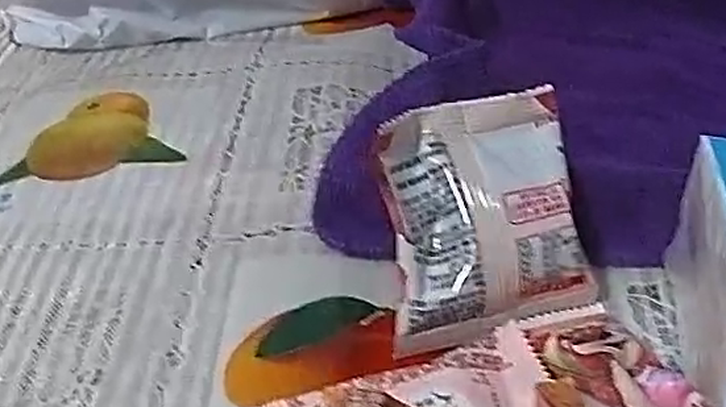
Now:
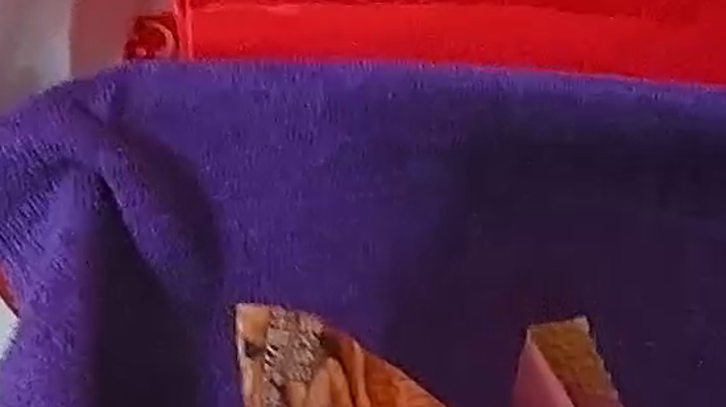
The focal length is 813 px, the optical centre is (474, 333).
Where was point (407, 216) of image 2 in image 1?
[573, 12]
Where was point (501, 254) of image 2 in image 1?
[615, 29]
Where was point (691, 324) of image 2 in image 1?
[705, 58]
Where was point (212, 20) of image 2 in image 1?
out of view
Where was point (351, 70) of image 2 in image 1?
out of view
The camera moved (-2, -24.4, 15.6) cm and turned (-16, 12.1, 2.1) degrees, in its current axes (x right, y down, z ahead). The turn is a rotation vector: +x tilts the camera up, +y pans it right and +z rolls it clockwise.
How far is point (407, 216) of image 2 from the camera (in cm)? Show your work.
Match in image 1: (573, 12)
Lens distortion: too large to triangulate
Depth ≈ 18.1 cm
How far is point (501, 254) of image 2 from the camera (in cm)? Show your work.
Match in image 1: (615, 29)
Lens distortion: too large to triangulate
Depth ≈ 18.7 cm
